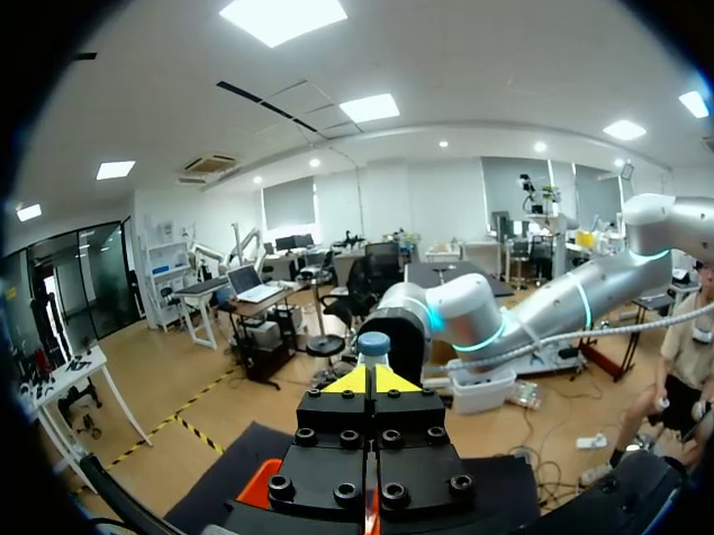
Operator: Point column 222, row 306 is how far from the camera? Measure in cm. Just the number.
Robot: 170.1
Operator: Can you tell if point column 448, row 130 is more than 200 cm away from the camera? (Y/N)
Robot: Y
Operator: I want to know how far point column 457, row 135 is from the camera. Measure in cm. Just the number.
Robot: 306.0
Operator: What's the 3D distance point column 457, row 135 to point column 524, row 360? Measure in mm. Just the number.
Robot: 3234
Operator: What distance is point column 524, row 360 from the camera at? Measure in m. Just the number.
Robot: 1.475
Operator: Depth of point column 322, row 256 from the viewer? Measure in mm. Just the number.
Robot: 4960
